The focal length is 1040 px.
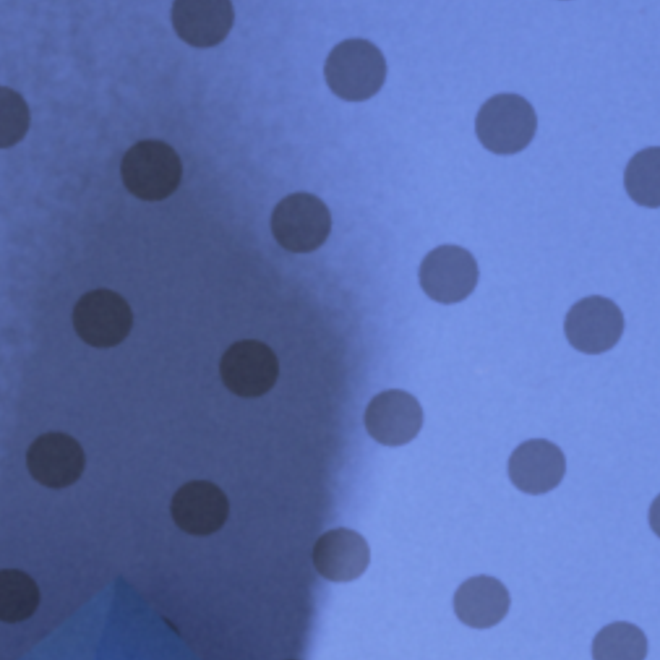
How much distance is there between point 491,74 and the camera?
209 mm

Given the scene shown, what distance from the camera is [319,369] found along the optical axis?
21.7 cm

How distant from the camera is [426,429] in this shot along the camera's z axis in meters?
0.220

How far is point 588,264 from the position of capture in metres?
0.217

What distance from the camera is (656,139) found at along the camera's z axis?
213 millimetres

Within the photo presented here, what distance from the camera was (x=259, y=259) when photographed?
0.694 feet

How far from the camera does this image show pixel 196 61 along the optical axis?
0.204 metres
